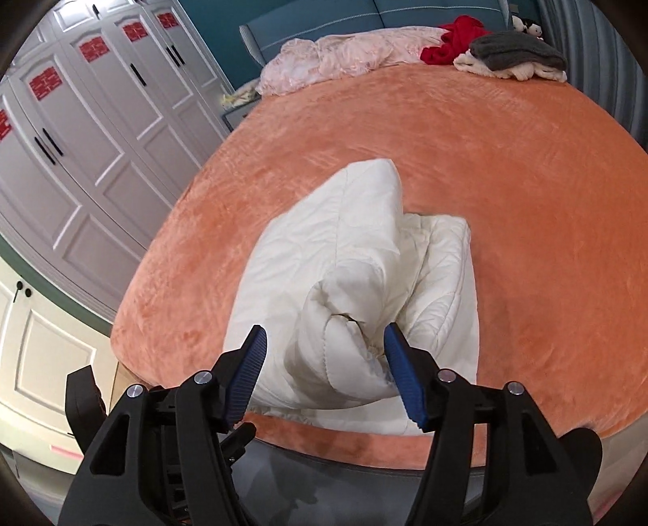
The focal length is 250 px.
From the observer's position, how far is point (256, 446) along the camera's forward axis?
0.268 m

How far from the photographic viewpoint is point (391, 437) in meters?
0.210

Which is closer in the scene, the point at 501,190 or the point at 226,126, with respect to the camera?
the point at 501,190

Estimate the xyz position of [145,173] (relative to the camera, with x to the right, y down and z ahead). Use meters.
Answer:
(-1.044, -0.521, 1.112)

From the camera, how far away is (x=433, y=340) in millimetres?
146

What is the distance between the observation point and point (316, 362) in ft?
0.415

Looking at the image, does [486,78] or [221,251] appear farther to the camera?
[486,78]

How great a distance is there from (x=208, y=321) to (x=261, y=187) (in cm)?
35.0

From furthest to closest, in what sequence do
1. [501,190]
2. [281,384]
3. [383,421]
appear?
[501,190], [383,421], [281,384]

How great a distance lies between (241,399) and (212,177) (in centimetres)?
83.5

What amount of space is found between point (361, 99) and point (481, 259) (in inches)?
29.21

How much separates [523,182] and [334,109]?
66.6cm

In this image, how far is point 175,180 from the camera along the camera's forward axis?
1334mm

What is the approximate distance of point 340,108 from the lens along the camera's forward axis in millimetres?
739

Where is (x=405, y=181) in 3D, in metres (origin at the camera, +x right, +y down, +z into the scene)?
(0.148, -0.148, 0.416)

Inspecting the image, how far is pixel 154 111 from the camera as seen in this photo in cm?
108.7

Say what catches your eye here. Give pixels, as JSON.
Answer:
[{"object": "blanket", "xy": [344, 323]}]

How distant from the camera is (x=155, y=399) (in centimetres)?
6.7
